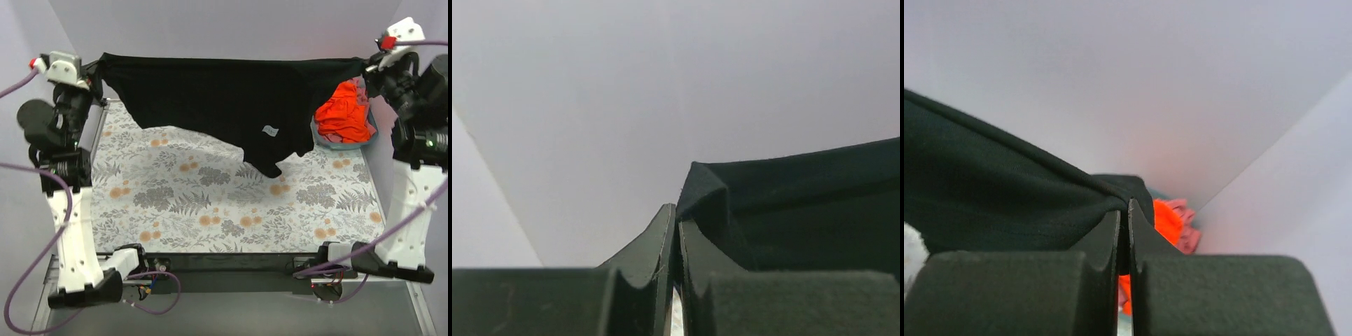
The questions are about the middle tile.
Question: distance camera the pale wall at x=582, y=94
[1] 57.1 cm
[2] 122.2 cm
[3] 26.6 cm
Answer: 1

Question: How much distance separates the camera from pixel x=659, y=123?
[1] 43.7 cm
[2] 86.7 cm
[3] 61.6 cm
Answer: 3

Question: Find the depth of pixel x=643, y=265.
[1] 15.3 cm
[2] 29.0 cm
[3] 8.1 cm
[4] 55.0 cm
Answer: 3

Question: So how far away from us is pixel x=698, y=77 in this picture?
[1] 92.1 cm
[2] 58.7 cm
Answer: 2

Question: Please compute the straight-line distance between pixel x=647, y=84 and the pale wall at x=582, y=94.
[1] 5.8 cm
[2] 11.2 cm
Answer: 2

